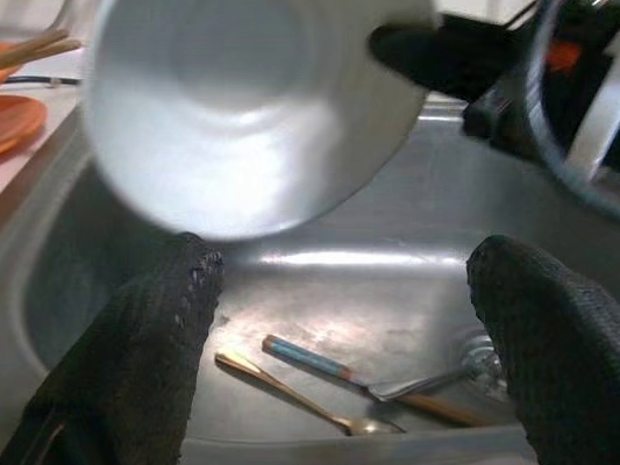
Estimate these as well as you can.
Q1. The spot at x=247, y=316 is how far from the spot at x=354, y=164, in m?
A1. Around 0.249 metres, point to point.

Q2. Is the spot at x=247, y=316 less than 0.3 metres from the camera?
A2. Nope.

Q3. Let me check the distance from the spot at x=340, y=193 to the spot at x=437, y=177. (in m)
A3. Looks like 0.285 metres.

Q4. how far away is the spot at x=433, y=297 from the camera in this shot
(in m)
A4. I'd estimate 0.517 metres.

